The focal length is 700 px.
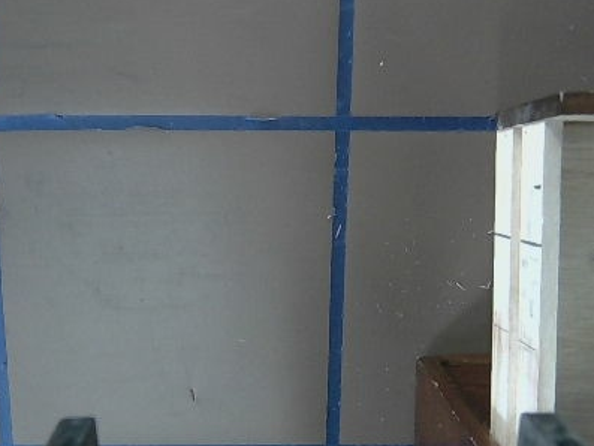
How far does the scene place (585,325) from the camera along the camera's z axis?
37.0 cm

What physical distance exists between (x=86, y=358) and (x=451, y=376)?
0.249 metres

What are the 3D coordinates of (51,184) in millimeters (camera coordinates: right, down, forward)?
(-164, -26, 461)

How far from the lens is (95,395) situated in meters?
0.485

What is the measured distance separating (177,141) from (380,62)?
14.3cm

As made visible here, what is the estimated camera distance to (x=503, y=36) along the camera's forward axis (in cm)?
46.6

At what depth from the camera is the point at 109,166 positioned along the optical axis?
462mm

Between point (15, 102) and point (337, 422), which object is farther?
point (337, 422)

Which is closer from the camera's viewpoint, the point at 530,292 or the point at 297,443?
the point at 530,292

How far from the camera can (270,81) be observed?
0.460m

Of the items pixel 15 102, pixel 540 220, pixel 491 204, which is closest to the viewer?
pixel 540 220

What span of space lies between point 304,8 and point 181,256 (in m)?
0.182

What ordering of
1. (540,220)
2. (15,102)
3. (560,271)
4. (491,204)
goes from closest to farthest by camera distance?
(540,220), (560,271), (15,102), (491,204)

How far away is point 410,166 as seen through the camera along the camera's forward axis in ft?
1.559

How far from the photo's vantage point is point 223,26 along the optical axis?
0.453 metres

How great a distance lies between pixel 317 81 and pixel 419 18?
0.076 m

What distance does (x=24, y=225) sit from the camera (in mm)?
464

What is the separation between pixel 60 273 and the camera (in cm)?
47.0

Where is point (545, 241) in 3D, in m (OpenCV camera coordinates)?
(0.109, 0.008, 0.315)

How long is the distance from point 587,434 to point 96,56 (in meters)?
0.366

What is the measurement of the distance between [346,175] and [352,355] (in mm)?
127

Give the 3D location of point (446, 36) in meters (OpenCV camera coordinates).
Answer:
(0.096, -0.120, 0.464)

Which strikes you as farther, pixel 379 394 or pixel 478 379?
pixel 379 394
